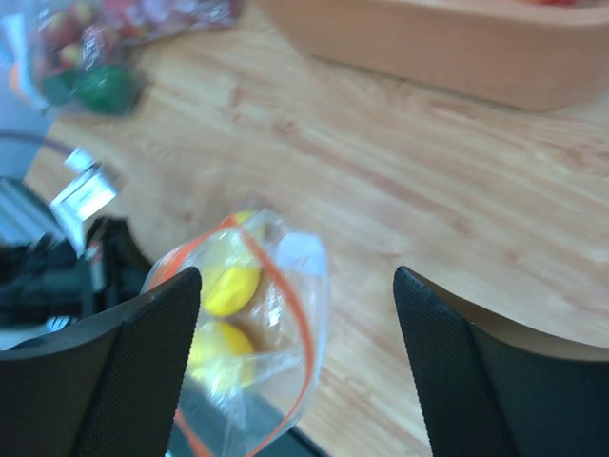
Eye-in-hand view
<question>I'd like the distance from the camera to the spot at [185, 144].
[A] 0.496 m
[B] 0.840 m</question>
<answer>[A] 0.496 m</answer>
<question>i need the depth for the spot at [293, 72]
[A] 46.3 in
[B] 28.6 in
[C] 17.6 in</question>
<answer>[C] 17.6 in</answer>
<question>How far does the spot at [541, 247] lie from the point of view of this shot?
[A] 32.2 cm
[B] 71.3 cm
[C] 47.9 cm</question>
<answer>[A] 32.2 cm</answer>
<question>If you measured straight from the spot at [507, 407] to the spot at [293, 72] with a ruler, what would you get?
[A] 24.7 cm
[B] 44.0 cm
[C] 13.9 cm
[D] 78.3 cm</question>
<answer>[B] 44.0 cm</answer>
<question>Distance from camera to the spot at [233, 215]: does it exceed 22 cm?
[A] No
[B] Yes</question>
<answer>[B] Yes</answer>
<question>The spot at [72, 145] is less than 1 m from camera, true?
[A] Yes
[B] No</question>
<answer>[A] Yes</answer>
